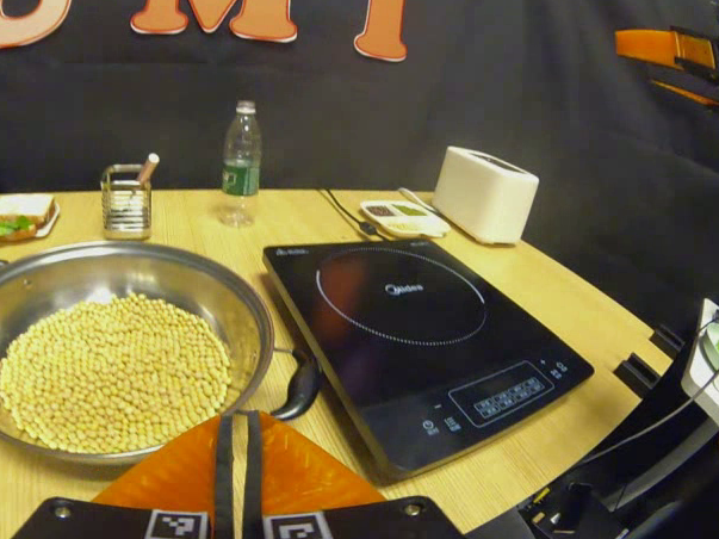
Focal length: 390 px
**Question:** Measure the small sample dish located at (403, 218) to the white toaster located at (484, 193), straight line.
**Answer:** 0.177 m.

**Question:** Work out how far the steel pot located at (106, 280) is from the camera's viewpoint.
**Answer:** 0.344 m.

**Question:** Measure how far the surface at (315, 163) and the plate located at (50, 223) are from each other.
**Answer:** 0.652 m.

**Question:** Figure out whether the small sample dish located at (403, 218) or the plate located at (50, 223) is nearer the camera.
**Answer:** The plate.

